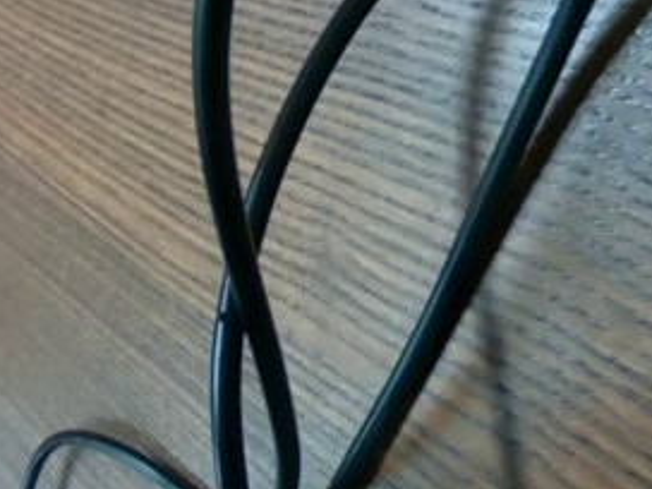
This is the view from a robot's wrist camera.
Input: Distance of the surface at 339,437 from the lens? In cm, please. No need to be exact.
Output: 12
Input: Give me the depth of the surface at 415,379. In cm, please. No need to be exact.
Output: 11
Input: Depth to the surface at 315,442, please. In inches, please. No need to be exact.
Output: 5
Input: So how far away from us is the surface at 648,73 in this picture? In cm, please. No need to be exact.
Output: 8
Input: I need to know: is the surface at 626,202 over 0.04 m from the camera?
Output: Yes
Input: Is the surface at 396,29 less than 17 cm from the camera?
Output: Yes
